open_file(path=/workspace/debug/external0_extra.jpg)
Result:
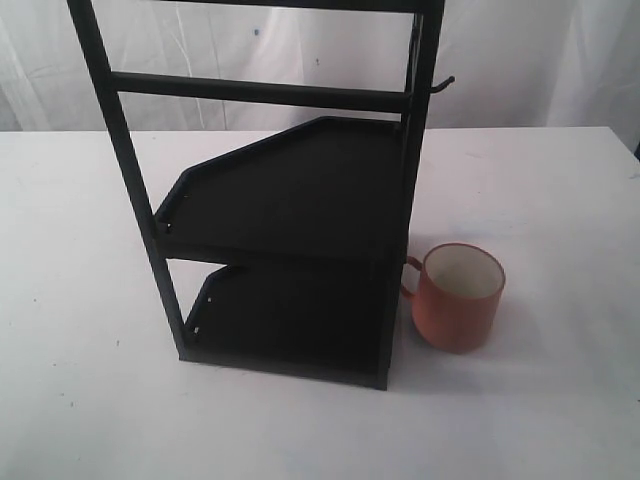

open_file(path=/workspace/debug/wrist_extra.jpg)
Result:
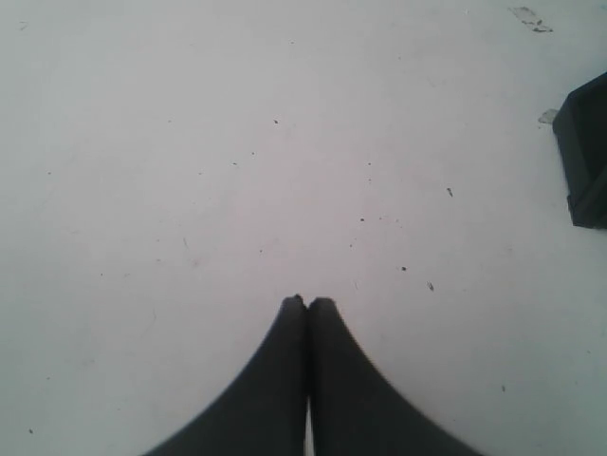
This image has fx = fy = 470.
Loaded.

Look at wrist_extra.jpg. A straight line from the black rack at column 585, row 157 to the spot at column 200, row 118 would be 26.7 centimetres long.
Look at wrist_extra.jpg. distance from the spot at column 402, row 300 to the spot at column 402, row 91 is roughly 19.7 centimetres
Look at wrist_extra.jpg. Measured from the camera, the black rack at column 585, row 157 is 30.7 centimetres away.
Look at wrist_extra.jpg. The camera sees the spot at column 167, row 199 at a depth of 29.5 centimetres.
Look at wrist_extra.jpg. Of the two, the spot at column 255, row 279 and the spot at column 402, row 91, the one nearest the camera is the spot at column 255, row 279.
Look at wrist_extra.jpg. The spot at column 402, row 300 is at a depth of 25.0 centimetres.
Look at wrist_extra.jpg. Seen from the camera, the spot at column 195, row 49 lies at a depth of 41.1 centimetres.
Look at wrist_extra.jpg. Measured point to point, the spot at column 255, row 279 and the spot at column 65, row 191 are 13.9 centimetres apart.
